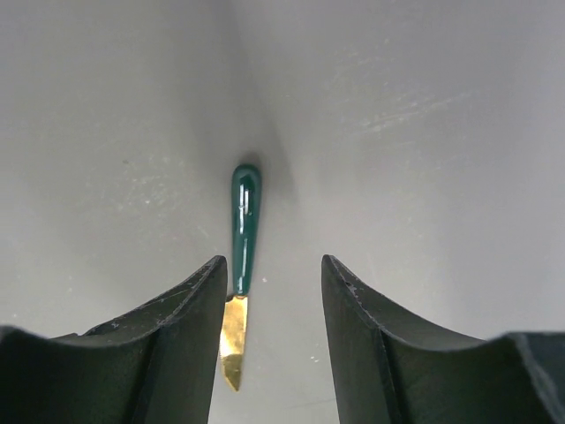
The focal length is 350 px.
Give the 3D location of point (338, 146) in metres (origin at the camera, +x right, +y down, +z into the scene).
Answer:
(0.026, -0.032, 0.160)

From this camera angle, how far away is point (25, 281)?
203mm

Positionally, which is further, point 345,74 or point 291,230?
point 291,230

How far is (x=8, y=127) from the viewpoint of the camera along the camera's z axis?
0.497ft

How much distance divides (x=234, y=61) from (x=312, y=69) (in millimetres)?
32

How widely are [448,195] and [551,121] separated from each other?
5.4cm

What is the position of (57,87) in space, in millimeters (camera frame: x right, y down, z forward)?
(-94, -53, 142)

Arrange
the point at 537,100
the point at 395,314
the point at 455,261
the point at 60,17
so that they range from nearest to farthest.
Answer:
the point at 395,314 < the point at 60,17 < the point at 537,100 < the point at 455,261

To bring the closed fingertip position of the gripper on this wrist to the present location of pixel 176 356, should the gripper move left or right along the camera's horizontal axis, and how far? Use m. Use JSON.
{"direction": "left", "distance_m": 0.019}

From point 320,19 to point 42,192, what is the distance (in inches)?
6.01

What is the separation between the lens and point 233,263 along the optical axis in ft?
0.625

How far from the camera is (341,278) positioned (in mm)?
114

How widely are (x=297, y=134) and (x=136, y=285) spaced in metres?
0.132

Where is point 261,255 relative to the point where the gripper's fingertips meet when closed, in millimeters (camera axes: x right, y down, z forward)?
(-8, 3, 46)

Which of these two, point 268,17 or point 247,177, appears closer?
point 268,17

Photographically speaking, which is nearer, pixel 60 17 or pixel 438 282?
pixel 60 17

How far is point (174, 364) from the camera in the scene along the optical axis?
73 mm

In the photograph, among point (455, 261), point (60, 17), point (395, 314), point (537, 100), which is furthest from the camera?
point (455, 261)

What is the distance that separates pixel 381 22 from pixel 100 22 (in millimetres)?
107

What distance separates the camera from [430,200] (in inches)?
7.00

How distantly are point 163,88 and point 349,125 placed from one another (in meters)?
0.081

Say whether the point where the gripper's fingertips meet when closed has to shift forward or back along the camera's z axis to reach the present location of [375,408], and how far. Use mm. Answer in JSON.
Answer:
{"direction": "back", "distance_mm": 80}

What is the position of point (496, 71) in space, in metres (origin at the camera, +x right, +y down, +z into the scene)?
(0.090, -0.060, 0.143)

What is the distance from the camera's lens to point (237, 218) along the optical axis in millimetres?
170

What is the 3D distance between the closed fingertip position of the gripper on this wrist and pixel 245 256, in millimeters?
39

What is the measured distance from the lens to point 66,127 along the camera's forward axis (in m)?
0.152

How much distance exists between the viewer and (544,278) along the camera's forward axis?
21.1 centimetres
